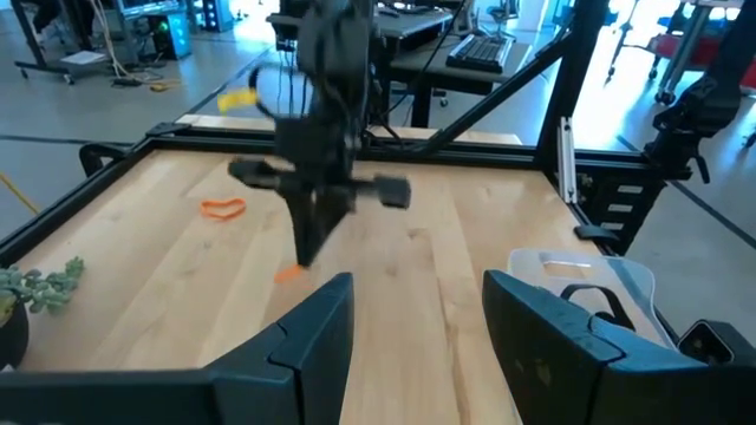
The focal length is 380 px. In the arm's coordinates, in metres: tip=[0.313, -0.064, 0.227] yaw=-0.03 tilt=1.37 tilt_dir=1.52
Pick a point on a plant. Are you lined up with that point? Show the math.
Plant: pixel (43, 291)
Going straight down, the gripper lands: below the picture
Offset right in the picture ≈ -0.315 m
Offset up in the picture ≈ 0.184 m
Picture right, in the arm's axes = (cos(yaw), sin(yaw)) = (cos(-0.03), sin(-0.03)) = (1.000, -0.030)
Picture up, in the arm's axes = (-sin(yaw), cos(yaw)) = (0.030, 1.000)
Move = offset right · picture right + offset up · picture up = -0.315 · (1.000, -0.030) + 0.184 · (0.030, 1.000) = (-0.309, 0.193) m
New position = tip + move = (0.313, -0.064) + (-0.309, 0.193) = (0.004, 0.129) m
Distance to move = √((-0.309)² + 0.193²) = 0.364 m
Lined up (within 0.02 m)? 0.364 ≥ 0.02, so no
